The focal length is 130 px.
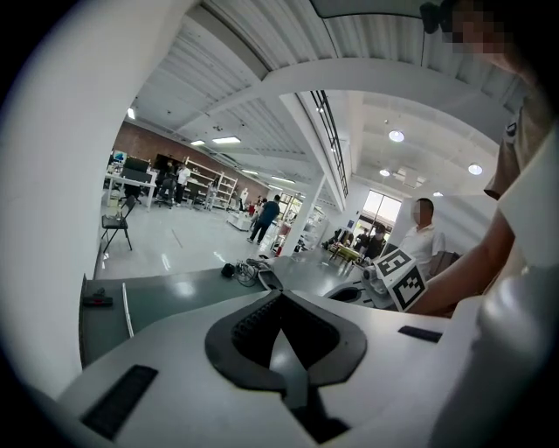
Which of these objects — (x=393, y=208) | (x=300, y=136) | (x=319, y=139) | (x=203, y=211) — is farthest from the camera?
(x=393, y=208)

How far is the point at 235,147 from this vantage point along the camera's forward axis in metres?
4.362

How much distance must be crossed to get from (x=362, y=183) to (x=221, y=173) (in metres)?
7.989

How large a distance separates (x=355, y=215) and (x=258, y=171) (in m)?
5.974

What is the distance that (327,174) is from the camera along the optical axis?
333.2cm

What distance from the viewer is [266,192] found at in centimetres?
660.0

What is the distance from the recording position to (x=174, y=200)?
4.256 meters

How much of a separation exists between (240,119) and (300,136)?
59.94 inches

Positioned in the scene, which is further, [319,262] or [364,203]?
[364,203]

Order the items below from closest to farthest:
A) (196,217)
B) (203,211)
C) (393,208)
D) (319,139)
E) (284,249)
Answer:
(319,139), (284,249), (196,217), (203,211), (393,208)

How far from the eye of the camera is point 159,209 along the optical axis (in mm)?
3287

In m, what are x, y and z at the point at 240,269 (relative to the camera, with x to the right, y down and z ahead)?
(-0.589, 0.652, 1.920)

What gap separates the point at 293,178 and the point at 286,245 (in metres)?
2.893

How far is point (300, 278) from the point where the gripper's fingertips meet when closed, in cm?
265.8

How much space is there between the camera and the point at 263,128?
2516mm

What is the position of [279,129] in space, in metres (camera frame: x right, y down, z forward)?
(0.015, -2.037, 2.369)

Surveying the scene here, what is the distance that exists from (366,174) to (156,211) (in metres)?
9.935

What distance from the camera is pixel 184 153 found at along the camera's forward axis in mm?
4547

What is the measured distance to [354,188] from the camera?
286.46 inches

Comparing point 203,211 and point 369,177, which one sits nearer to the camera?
point 203,211

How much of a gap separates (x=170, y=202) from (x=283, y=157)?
4.085 metres

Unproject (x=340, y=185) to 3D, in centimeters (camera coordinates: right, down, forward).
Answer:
(224.0, -155.3, 448.0)

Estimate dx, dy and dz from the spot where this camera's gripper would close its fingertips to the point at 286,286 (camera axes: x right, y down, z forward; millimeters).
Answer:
(118, 920, 1947)

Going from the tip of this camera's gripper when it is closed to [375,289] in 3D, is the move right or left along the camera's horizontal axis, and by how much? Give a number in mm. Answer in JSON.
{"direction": "right", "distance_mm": 156}

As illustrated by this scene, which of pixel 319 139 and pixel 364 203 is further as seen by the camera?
pixel 364 203

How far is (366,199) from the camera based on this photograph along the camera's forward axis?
274.82 inches

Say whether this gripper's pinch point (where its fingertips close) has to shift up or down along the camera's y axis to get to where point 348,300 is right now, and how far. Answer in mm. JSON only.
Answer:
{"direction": "down", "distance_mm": 89}
